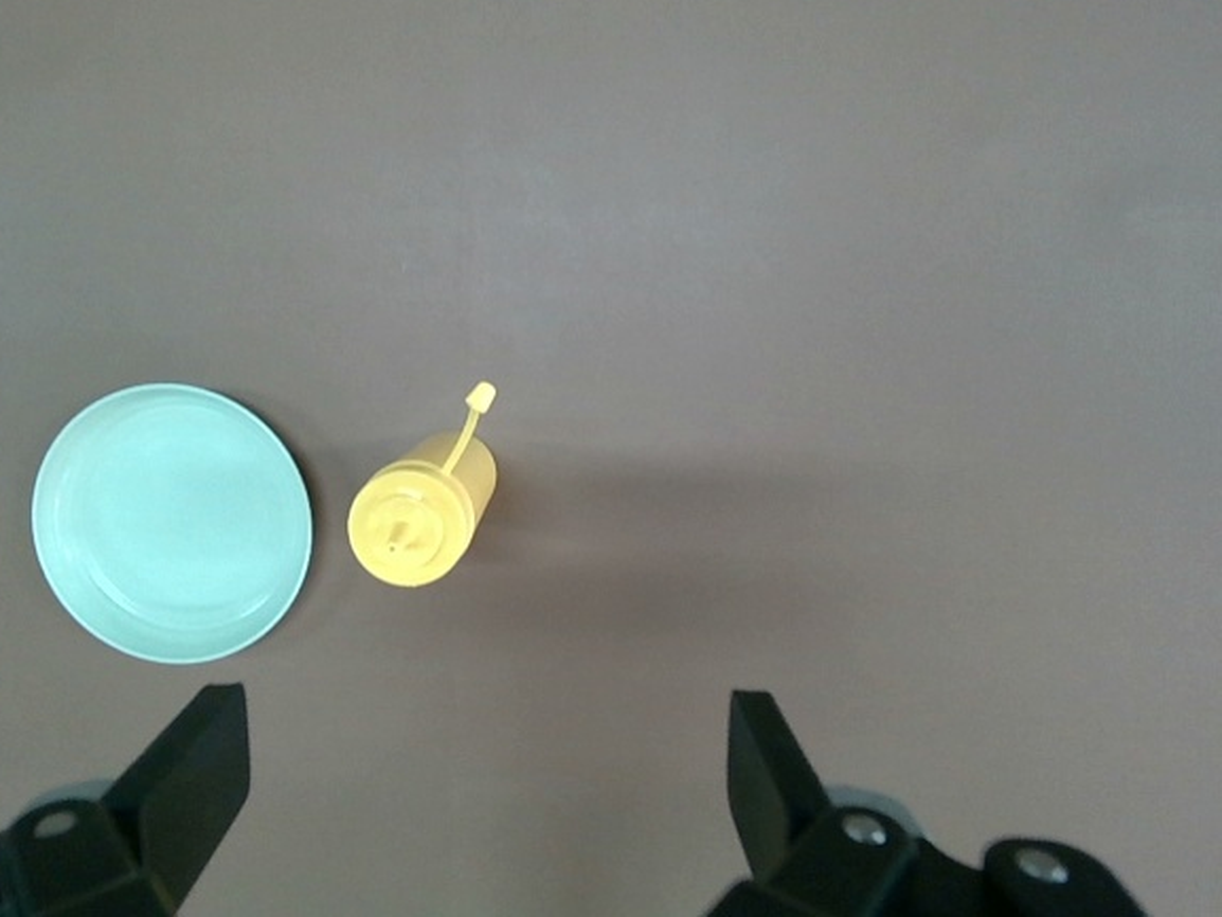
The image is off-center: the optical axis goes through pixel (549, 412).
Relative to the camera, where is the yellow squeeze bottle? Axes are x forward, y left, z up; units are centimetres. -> (41.2, 6.8, -5.2)
